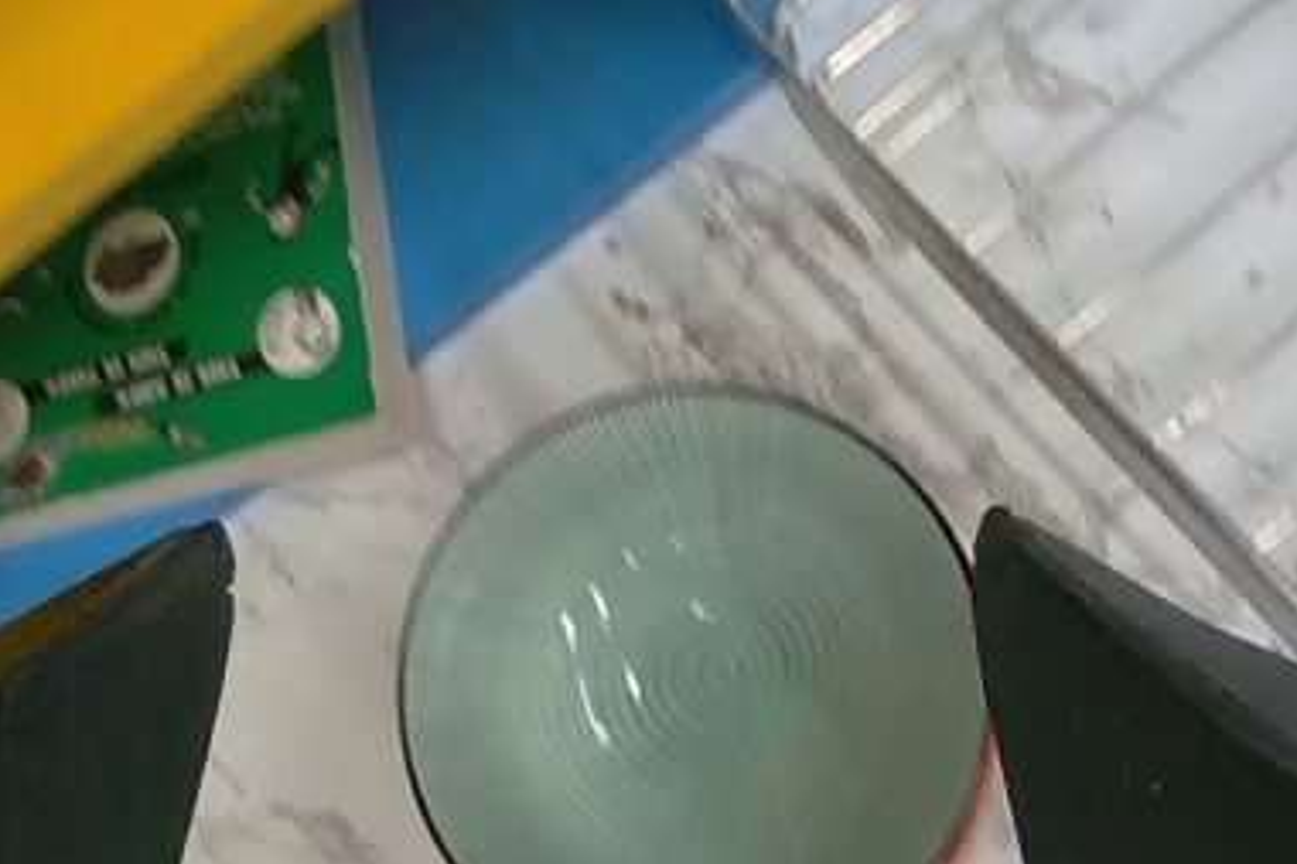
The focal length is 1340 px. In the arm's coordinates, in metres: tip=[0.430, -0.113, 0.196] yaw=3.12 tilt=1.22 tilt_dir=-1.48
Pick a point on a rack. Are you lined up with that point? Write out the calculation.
Rack: pixel (1233, 1)
Spot straight below the gripper: (812, 690)
Offset right in the image ≈ 0.110 m
Offset up in the image ≈ 0.168 m
Image right, in the arm's axes = (cos(yaw), sin(yaw)) = (cos(3.12), sin(3.12)) = (-1.000, 0.022)
Image up, in the arm's axes = (-sin(yaw), cos(yaw)) = (-0.022, -1.000)
Move = offset right × image right + offset up × image up = 0.110 × (-1.000, 0.022) + 0.168 × (-0.022, -1.000) = (-0.114, -0.166) m
Goal = tip + move = (0.430, -0.113) + (-0.114, -0.166) = (0.316, -0.279) m
Length of the move = √((-0.114)² + (-0.166)²) = 0.201 m
Lined up (within 0.02 m)? 0.201 ≥ 0.02, so no
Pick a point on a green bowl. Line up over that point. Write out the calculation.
Green bowl: pixel (697, 712)
Spot straight below the gripper: (812, 690)
Offset right in the image ≈ -0.026 m
Offset up in the image ≈ -0.005 m
Image right, in the arm's axes = (cos(yaw), sin(yaw)) = (cos(3.12), sin(3.12)) = (-1.000, 0.022)
Image up, in the arm's axes = (-sin(yaw), cos(yaw)) = (-0.022, -1.000)
Move = offset right × image right + offset up × image up = -0.026 × (-1.000, 0.022) + (-0.005) × (-0.022, -1.000) = (0.026, 0.004) m
Goal = tip + move = (0.430, -0.113) + (0.026, 0.004) = (0.456, -0.109) m
Length of the move = √(0.026² + 0.004²) = 0.026 m
Lined up already (within 0.02 m)? 0.026 ≥ 0.02, so no
